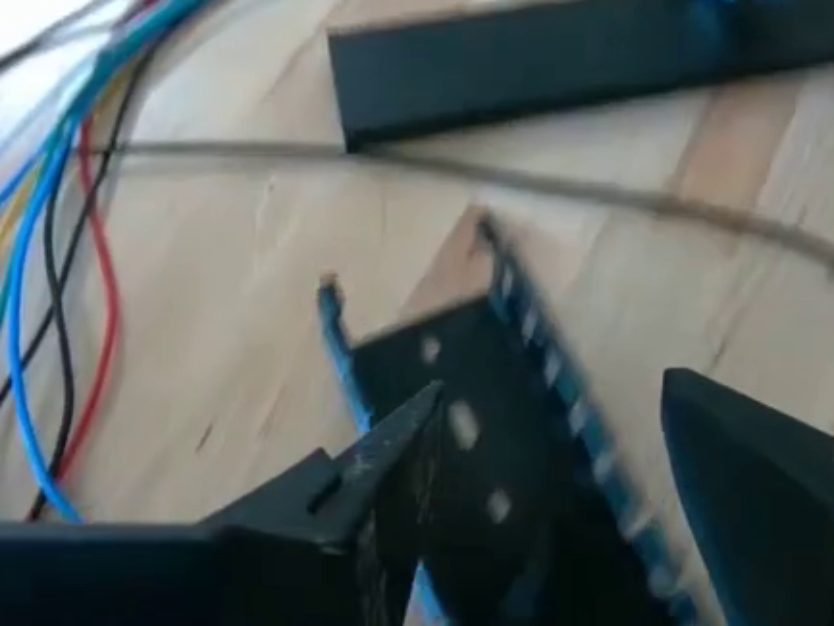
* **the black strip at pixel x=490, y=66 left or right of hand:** left
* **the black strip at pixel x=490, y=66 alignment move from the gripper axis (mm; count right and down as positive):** -13, -55
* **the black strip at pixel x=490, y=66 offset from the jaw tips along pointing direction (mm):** 150
